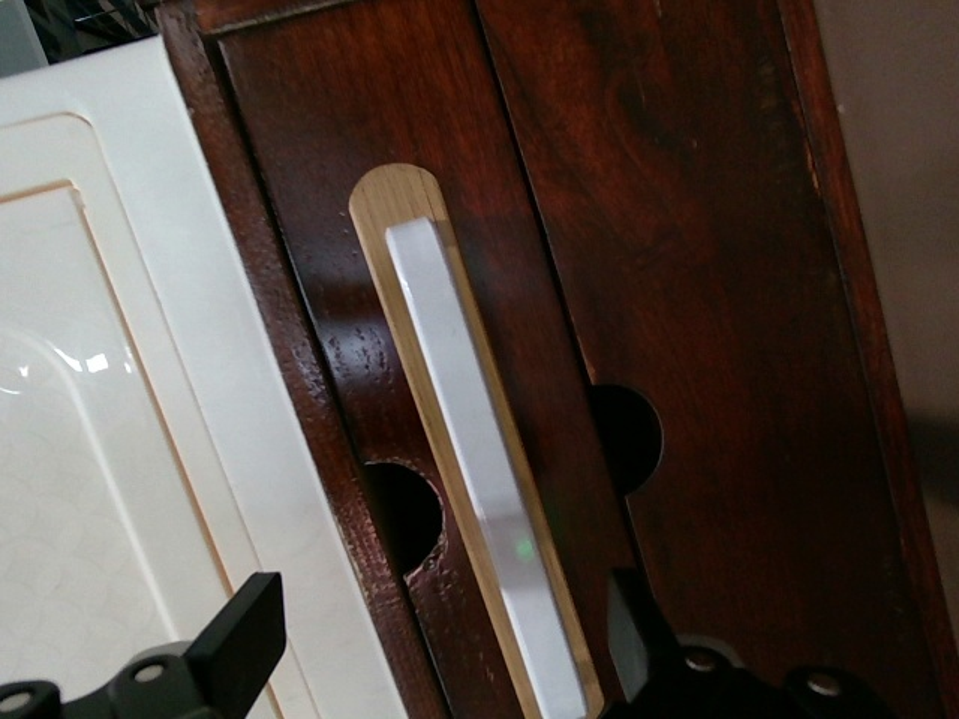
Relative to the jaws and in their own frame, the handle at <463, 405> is 1 cm to the right, 4 cm up and 0 cm forward.
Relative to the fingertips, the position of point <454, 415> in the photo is higher.
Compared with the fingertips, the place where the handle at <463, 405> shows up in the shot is higher.
